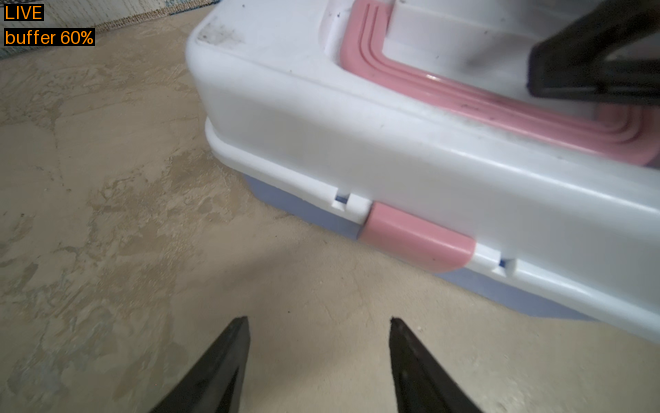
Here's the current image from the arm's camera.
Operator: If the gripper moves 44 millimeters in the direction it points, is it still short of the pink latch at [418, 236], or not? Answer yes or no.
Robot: No.
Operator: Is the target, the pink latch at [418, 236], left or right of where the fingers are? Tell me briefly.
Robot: Right, I think.
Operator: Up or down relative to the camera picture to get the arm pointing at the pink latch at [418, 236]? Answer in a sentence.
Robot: It's up.
